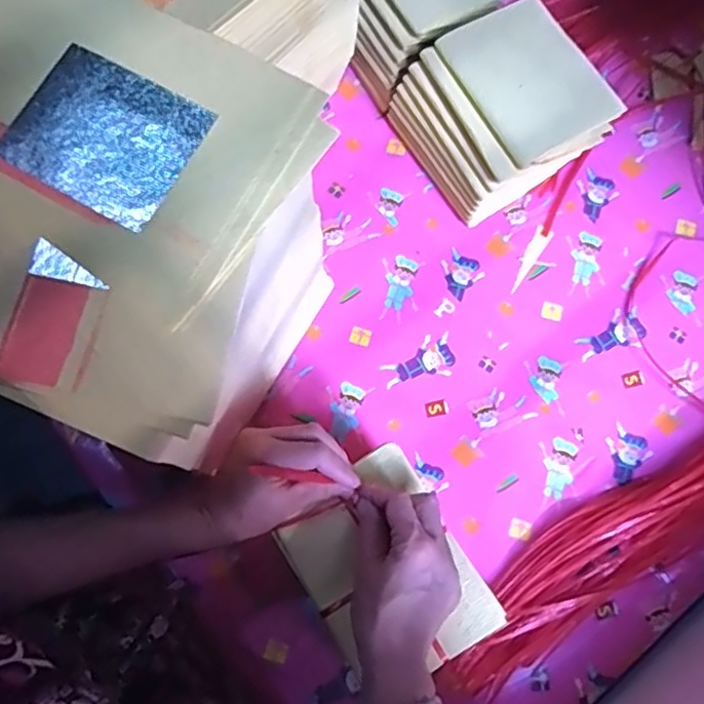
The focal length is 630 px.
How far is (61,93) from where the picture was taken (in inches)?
15.60

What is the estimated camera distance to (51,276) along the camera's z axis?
1.243 feet

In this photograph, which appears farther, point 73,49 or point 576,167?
point 576,167

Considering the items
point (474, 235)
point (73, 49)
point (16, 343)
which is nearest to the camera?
point (16, 343)

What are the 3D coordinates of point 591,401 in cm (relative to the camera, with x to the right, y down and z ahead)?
(24.6, 5.1, 64.4)

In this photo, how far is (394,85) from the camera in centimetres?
65.6

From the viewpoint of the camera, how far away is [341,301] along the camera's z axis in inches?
26.07

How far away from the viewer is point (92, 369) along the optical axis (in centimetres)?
36.4

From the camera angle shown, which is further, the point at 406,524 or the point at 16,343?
the point at 406,524

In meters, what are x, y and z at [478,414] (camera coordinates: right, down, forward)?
(0.129, 0.063, 0.638)

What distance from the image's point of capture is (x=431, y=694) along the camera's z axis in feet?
1.319

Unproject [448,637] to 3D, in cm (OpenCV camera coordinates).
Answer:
(7.4, 21.7, 47.6)

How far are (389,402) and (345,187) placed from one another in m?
0.240

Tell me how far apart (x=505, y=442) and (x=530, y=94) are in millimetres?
336

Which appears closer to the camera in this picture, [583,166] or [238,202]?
[238,202]

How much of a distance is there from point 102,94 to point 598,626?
1.967ft

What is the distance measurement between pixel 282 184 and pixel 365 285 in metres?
0.285

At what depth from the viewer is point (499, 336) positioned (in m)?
0.656

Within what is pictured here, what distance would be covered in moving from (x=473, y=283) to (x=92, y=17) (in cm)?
41.8

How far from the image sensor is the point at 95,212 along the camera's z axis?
15.28 inches

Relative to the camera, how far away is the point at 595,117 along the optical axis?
23.54 inches

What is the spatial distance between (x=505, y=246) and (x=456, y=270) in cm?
6.0

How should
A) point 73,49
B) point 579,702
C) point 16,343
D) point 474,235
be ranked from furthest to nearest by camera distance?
1. point 474,235
2. point 579,702
3. point 73,49
4. point 16,343
